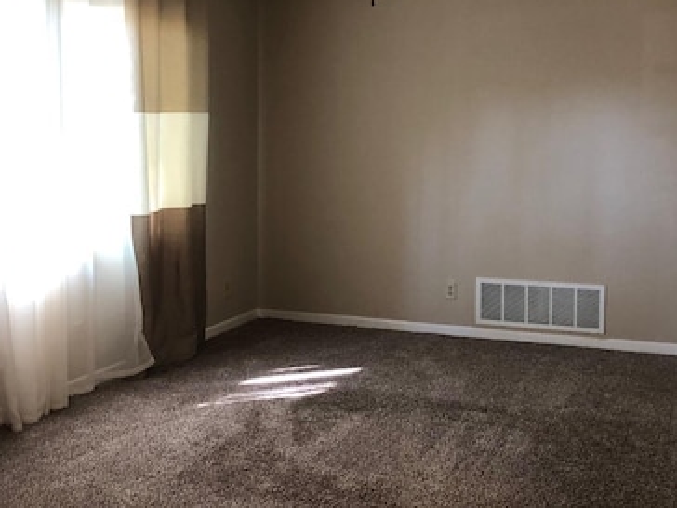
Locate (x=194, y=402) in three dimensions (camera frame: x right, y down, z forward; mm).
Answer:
(-741, 759, 4415)

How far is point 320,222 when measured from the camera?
620cm

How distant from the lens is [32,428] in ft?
13.1

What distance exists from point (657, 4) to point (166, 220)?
3.32 metres

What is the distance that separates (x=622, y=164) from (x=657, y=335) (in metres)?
1.12

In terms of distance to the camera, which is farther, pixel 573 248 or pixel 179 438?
pixel 573 248

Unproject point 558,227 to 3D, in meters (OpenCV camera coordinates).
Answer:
(1.46, -0.18, 5.58)

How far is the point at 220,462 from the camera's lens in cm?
365

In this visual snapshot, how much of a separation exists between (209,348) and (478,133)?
2303 mm

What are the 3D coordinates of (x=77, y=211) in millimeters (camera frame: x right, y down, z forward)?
(-1355, -225, 4373)

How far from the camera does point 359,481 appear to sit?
11.4ft

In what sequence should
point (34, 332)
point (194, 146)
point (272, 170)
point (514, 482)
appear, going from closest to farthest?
point (514, 482)
point (34, 332)
point (194, 146)
point (272, 170)

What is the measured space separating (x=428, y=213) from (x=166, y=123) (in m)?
1.97

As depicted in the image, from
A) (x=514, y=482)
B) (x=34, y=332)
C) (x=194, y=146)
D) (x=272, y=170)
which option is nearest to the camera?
(x=514, y=482)

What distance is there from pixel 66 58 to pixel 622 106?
133 inches

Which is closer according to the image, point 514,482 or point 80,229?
point 514,482

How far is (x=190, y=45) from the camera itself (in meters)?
5.10

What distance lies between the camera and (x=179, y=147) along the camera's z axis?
5.05 metres

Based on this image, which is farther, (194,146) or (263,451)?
(194,146)

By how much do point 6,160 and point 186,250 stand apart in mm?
1475

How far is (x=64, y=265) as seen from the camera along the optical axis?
4267 mm

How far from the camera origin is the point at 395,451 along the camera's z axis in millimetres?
3770

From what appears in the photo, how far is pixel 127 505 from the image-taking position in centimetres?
325
